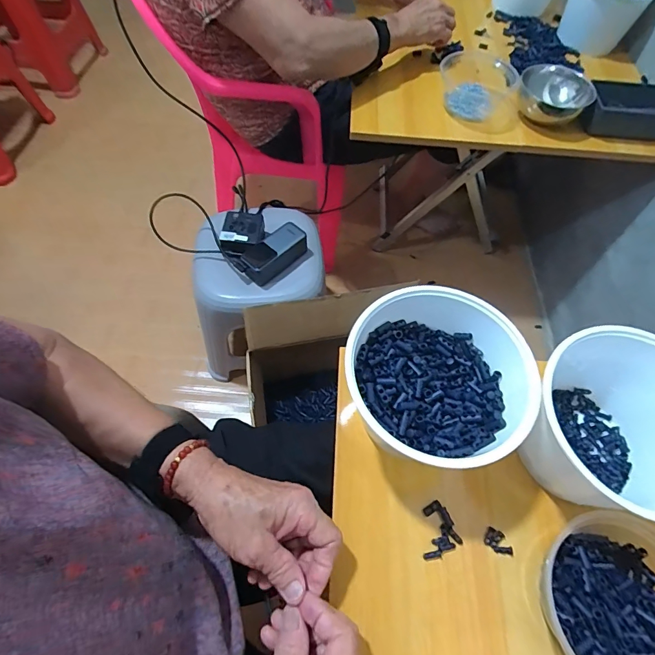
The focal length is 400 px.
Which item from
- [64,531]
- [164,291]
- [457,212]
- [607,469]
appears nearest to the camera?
[64,531]

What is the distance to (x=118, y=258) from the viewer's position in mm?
1162

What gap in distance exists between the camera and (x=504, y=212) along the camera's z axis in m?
1.30

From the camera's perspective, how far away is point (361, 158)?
89.5cm

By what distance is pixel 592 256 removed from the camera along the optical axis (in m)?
0.94

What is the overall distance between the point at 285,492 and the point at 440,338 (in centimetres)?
21.8

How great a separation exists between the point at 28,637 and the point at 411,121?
81.8cm

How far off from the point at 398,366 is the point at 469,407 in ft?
0.25

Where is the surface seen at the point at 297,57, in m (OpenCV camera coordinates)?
(-0.046, -0.410, 0.602)

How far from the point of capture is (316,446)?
1.606 ft

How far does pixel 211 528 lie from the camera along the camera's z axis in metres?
0.32

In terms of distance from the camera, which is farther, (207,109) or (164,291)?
(164,291)

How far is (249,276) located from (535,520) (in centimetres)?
57.4

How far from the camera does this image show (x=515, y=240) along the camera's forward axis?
4.029 ft

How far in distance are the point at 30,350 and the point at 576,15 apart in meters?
1.15

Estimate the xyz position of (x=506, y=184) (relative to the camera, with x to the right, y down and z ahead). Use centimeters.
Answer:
(58.4, -46.6, 129.2)

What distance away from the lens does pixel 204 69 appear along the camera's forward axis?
2.436 feet

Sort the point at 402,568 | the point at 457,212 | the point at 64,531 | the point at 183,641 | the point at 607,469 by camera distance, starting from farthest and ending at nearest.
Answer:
the point at 457,212 > the point at 607,469 > the point at 402,568 > the point at 183,641 > the point at 64,531

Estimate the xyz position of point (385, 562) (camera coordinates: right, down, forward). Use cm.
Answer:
(5.5, 22.2, 37.4)

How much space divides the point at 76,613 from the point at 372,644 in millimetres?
242

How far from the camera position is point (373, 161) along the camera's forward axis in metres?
0.90

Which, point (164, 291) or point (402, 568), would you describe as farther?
point (164, 291)

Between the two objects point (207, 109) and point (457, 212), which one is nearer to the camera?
point (207, 109)
